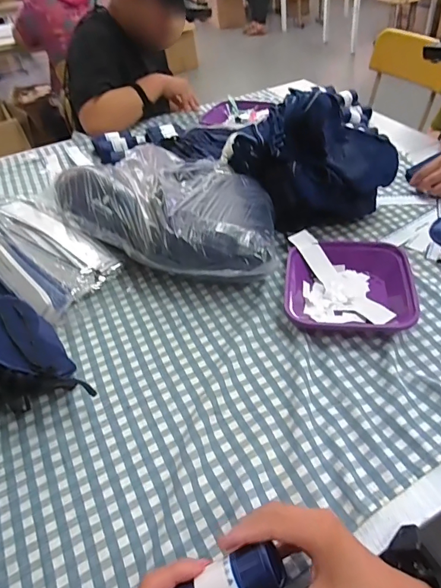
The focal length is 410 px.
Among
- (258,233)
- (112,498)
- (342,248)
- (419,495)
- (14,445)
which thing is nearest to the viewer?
(419,495)

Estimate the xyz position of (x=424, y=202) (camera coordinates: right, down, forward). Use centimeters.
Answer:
(39.9, -17.9, 76.8)

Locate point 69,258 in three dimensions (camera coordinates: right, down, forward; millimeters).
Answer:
(-239, -56, 674)

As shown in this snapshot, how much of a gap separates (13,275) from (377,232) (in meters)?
0.618

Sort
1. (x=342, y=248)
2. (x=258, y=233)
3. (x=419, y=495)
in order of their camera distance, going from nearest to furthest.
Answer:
(x=419, y=495) < (x=258, y=233) < (x=342, y=248)

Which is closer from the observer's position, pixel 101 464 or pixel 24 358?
pixel 101 464

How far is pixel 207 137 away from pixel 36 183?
0.443 metres

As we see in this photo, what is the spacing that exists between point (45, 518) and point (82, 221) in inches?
17.21

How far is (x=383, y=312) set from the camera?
22.71 inches

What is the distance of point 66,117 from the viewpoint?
1334 millimetres

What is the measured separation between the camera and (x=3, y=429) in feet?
1.747

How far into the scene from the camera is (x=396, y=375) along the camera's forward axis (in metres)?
0.493

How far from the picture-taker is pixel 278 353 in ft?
1.823

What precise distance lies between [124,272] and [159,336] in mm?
170

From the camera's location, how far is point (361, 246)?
65.6 cm

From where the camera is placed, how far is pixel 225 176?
2.347ft

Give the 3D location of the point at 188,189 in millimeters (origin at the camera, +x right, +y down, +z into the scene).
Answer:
(-51, -173, 681)

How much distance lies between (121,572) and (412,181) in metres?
0.800

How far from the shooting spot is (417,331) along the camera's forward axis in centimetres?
55.1

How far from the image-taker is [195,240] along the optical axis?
0.603 metres

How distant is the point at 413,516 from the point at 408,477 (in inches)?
1.55

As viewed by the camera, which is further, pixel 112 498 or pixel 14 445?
pixel 14 445

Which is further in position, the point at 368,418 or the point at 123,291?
the point at 123,291
